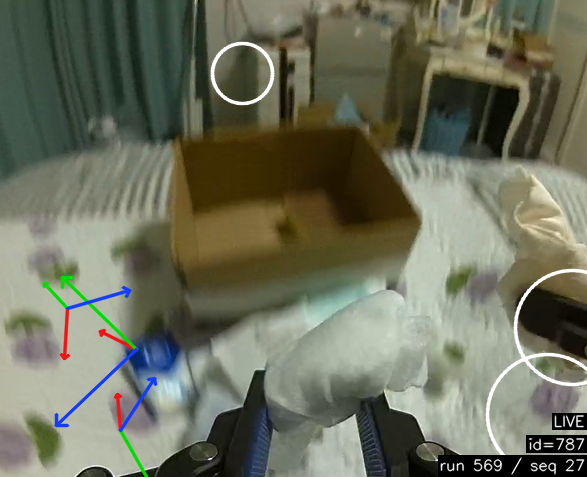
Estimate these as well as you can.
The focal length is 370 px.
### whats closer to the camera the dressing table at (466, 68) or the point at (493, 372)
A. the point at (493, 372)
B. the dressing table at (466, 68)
A.

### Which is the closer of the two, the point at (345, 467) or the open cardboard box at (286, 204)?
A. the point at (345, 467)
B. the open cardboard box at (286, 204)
A.

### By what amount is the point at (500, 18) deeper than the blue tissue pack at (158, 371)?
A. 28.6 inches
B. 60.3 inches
B.

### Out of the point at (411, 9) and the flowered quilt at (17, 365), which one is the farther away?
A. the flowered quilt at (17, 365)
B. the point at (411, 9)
B.

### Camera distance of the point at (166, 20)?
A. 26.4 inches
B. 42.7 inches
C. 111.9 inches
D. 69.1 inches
D.

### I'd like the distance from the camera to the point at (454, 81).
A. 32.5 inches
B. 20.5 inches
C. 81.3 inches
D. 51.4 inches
C.

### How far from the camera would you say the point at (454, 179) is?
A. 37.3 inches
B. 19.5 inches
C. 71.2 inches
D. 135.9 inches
B.

